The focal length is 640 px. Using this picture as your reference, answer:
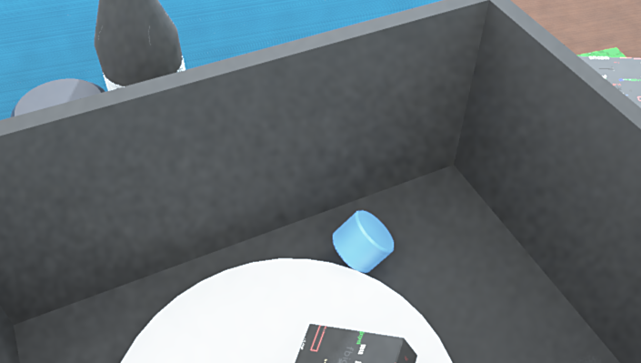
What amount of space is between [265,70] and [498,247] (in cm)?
23.9

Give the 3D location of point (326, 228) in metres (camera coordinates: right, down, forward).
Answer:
(0.005, 0.038, 0.524)

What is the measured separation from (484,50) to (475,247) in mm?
154

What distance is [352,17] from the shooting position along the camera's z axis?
100.7cm

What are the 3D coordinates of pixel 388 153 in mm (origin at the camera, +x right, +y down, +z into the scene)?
(55, -23, 520)

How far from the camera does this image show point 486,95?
48.9 cm

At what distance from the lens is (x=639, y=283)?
401 millimetres

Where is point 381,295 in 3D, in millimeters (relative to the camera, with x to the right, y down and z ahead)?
(44, 82, 466)

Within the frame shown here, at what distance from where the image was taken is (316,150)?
0.479 m

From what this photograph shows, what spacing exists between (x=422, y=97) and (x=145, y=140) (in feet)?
0.687

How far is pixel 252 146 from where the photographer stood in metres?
0.447

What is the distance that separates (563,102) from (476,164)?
13.1 centimetres

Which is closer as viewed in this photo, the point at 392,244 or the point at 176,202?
the point at 176,202

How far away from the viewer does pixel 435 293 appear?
1.583 feet

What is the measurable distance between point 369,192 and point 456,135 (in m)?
0.088

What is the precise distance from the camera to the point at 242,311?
463 mm

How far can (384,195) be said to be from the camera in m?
0.548

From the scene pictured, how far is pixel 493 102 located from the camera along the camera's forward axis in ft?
1.590

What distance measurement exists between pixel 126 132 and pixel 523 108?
269mm
